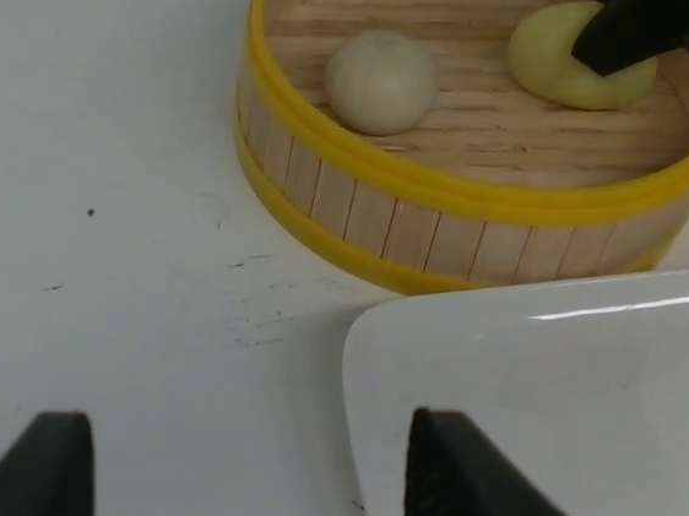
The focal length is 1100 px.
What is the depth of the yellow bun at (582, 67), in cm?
53.3
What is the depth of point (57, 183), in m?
0.518
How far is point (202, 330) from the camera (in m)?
0.463
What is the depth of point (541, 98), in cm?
54.7
